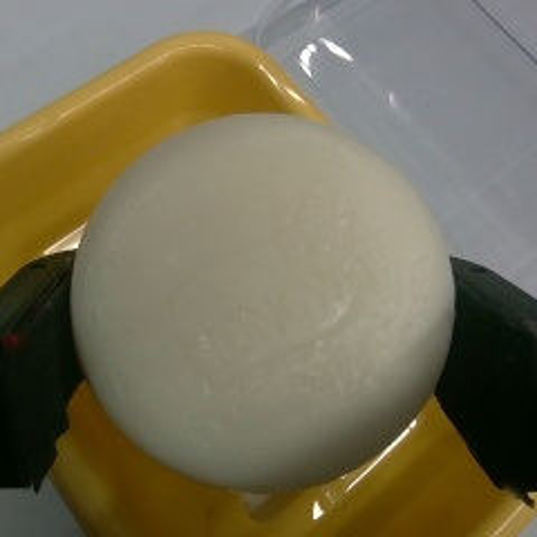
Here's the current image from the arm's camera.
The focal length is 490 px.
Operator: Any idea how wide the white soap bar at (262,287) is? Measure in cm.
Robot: 5.9 centimetres or so.
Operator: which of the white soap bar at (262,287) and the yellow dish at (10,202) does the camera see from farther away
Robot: The more distant is the yellow dish.
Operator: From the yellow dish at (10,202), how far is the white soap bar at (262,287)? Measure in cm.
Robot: About 7.0 centimetres apart.
